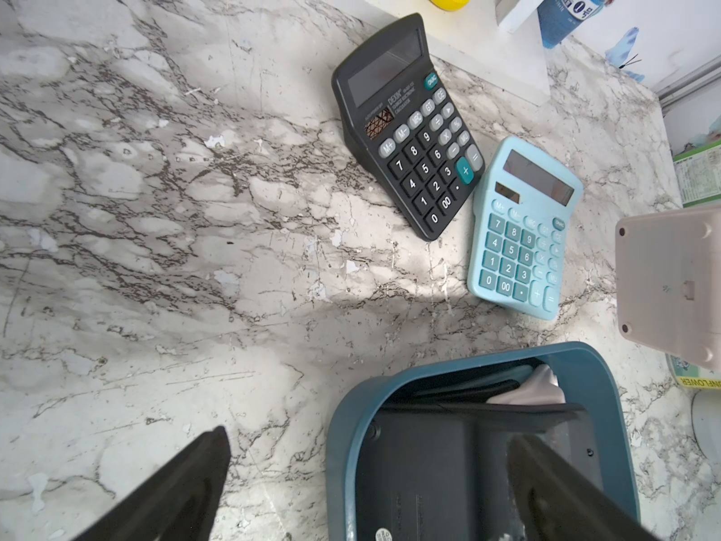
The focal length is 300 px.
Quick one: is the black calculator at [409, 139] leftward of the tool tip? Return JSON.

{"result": false}

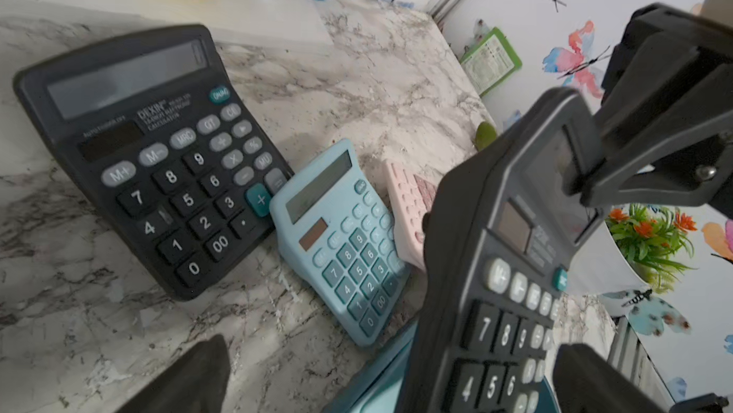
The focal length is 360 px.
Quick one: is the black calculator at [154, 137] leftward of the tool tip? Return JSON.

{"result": true}

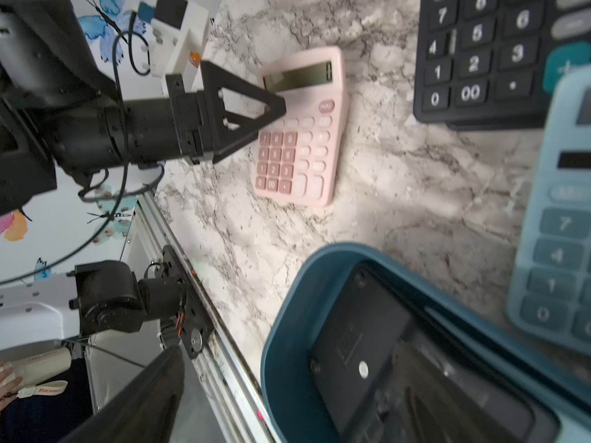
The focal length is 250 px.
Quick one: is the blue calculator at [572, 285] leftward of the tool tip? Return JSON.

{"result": false}

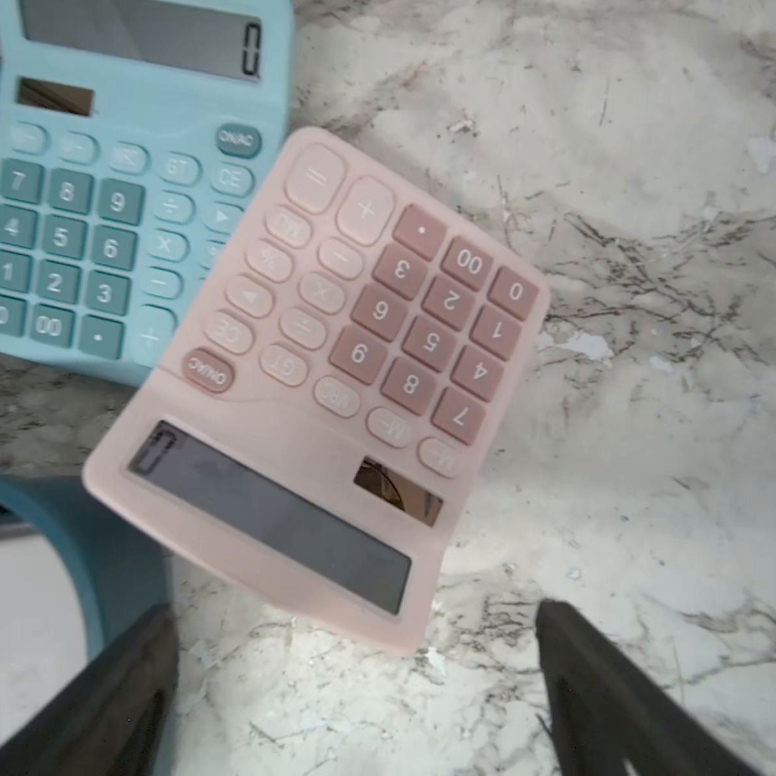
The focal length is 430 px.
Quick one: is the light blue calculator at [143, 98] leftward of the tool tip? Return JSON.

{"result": true}

